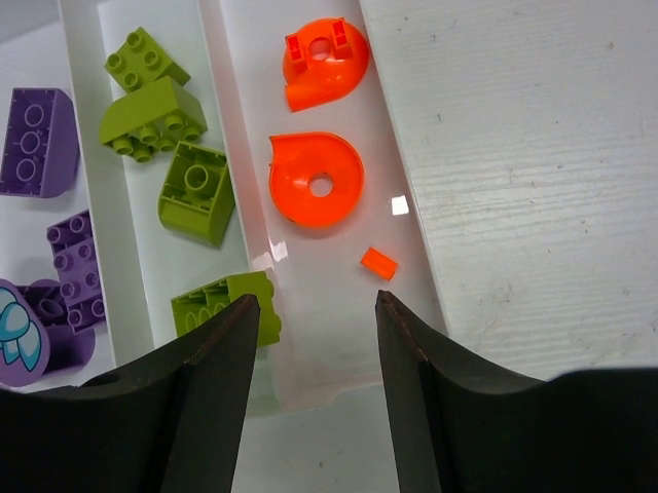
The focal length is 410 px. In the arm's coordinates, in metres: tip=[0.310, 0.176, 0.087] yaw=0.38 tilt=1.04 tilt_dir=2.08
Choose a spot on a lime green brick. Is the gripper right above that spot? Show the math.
Lime green brick: at (197, 202)
Going straight down, the gripper lands at: (347, 304)
Gap right in the image ≈ -0.075 m
Gap up in the image ≈ 0.054 m
Image right, in the arm's axes = (cos(yaw), sin(yaw)) = (cos(0.38), sin(0.38)) = (0.929, 0.371)
Image up, in the arm's axes = (-sin(yaw), cos(yaw)) = (-0.371, 0.929)
Move = gap right · image right + gap up · image up = -0.075 · (0.929, 0.371) + 0.054 · (-0.371, 0.929) = (-0.090, 0.022) m
Goal = tip + move = (0.310, 0.176) + (-0.090, 0.022) = (0.220, 0.198) m
Length of the move = √((-0.090)² + 0.022²) = 0.093 m
Lined up (within 0.02 m)? 0.093 ≥ 0.02, so no
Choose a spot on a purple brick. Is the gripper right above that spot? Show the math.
Purple brick: at (42, 153)
Going straight down, the gripper lands at: (347, 304)
Gap right in the image ≈ -0.172 m
Gap up in the image ≈ 0.088 m
Image right, in the arm's axes = (cos(yaw), sin(yaw)) = (cos(0.38), sin(0.38)) = (0.929, 0.371)
Image up, in the arm's axes = (-sin(yaw), cos(yaw)) = (-0.371, 0.929)
Move = gap right · image right + gap up · image up = -0.172 · (0.929, 0.371) + 0.088 · (-0.371, 0.929) = (-0.192, 0.018) m
Goal = tip + move = (0.310, 0.176) + (-0.192, 0.018) = (0.118, 0.194) m
Length of the move = √((-0.192)² + 0.018²) = 0.193 m
Lined up (within 0.02 m)? 0.193 ≥ 0.02, so no
